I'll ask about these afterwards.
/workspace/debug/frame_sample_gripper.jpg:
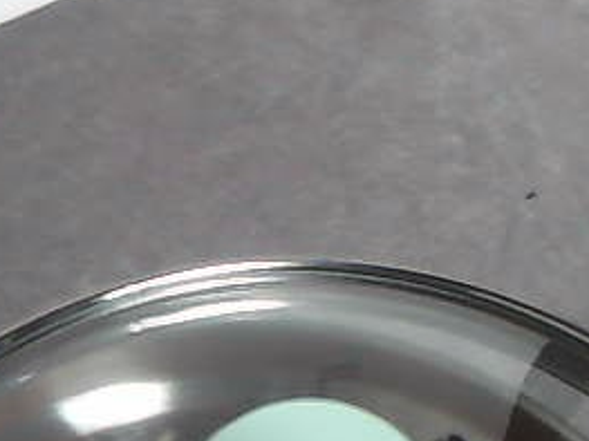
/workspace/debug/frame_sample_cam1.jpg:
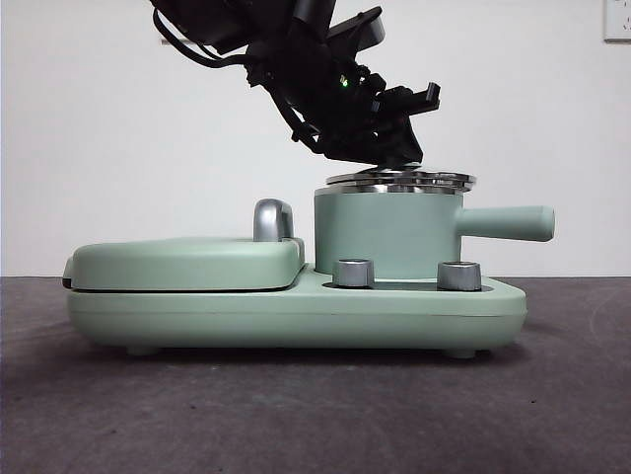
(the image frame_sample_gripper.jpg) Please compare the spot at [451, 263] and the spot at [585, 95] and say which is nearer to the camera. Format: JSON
{"value": "spot at [451, 263]"}
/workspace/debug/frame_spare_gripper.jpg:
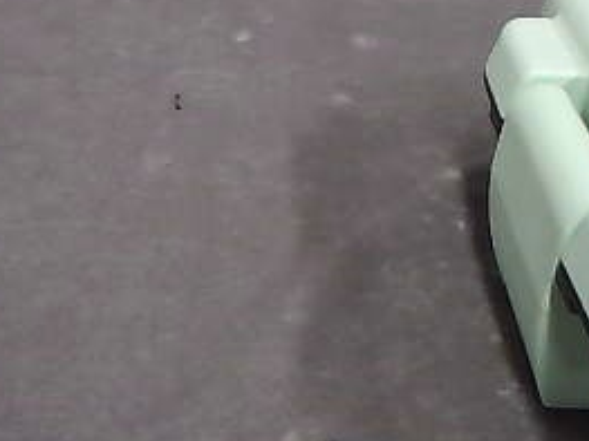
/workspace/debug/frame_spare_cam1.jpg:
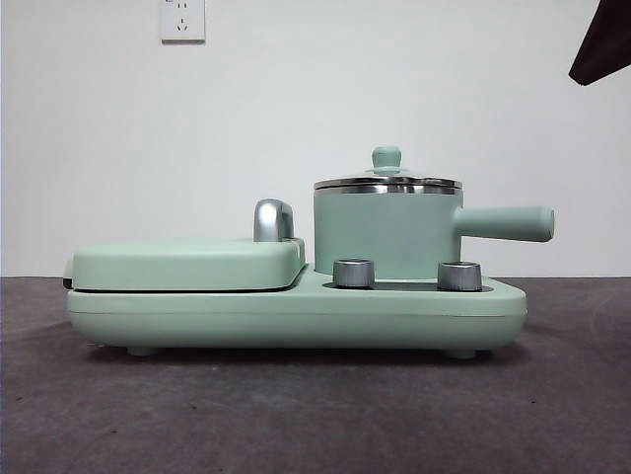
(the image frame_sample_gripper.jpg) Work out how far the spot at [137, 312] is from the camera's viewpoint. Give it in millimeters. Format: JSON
{"value_mm": 187}
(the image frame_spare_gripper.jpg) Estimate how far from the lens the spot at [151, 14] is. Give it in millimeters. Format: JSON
{"value_mm": 536}
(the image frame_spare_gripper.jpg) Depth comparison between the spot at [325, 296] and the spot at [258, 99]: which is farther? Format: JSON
{"value": "spot at [258, 99]"}
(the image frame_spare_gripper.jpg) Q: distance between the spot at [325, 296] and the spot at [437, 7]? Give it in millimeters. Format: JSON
{"value_mm": 286}
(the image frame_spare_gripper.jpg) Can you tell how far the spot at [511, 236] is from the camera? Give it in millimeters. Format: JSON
{"value_mm": 314}
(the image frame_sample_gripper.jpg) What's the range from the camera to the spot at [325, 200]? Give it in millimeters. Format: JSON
{"value_mm": 440}
